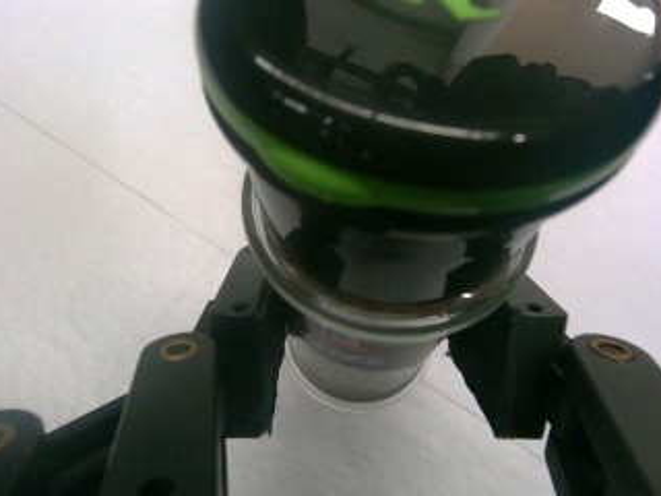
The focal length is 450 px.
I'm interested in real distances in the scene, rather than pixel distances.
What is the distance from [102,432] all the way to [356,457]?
0.10 m

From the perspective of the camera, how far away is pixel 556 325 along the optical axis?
0.07 meters

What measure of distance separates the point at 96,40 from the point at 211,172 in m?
0.12

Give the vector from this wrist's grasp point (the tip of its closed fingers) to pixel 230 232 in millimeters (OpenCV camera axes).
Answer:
(-49, -15, 74)

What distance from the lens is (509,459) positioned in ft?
0.47

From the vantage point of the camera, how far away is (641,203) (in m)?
0.19

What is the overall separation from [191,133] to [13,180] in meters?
0.08

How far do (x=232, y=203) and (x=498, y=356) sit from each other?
0.467ft

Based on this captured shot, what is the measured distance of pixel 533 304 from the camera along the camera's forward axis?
0.245 feet

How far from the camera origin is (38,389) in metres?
0.16

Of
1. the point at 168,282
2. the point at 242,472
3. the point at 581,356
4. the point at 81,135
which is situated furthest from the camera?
the point at 81,135

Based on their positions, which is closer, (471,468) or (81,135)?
(471,468)

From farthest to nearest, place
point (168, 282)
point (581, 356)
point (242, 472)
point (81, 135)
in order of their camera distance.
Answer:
1. point (81, 135)
2. point (168, 282)
3. point (242, 472)
4. point (581, 356)

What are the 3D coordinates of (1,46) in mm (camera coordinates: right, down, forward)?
(-186, -114, 250)

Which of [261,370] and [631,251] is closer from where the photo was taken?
[261,370]

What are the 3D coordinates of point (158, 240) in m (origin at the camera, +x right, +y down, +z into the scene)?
(-0.072, -0.003, 0.185)

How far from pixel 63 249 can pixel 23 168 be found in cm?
5.3

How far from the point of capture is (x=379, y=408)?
0.15 meters

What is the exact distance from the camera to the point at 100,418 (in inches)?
2.39

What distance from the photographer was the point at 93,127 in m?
0.22

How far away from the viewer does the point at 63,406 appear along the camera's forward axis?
0.503ft

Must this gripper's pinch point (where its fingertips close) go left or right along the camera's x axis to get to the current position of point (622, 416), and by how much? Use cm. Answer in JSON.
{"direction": "right", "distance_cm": 2.8}

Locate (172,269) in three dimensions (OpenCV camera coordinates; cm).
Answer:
(-6.3, 0.9, 17.9)

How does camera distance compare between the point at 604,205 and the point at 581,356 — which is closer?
the point at 581,356

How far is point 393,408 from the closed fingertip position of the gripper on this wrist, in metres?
0.06

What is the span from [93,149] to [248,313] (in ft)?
0.59

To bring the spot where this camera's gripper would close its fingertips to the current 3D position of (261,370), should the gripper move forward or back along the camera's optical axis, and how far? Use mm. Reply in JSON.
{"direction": "back", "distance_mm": 40}
